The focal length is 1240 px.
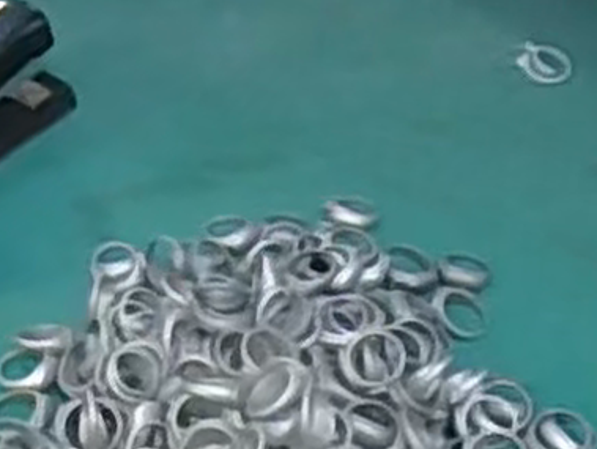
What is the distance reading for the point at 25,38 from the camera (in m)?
0.559

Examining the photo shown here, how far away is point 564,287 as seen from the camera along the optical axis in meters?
0.531

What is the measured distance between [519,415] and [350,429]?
0.076m

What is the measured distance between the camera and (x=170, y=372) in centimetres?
45.4

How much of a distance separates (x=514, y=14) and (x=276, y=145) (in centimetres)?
17.7

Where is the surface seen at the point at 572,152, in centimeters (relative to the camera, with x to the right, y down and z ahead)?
(13.1, -3.5, 60.2)

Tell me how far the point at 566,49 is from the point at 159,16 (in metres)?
0.218

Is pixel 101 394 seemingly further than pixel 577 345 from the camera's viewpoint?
No

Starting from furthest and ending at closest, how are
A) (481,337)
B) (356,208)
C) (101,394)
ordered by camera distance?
(356,208) → (481,337) → (101,394)

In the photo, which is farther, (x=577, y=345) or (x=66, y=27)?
(x=66, y=27)

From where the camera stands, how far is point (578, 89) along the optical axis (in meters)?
0.644

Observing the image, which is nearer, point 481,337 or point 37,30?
point 481,337

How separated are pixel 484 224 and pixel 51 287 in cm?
19.3

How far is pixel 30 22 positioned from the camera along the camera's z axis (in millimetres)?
561

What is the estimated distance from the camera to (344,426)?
0.422 metres

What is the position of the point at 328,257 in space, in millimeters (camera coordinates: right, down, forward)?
(12, 14, 512)

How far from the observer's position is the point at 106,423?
17.21 inches

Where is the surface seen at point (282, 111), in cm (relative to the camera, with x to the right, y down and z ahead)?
(-0.8, -5.7, 62.3)

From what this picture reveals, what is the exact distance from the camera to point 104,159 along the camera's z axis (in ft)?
1.900

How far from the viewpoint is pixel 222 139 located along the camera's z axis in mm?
602

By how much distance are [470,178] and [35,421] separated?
0.801 ft

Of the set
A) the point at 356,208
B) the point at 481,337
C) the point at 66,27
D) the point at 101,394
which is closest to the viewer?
the point at 101,394
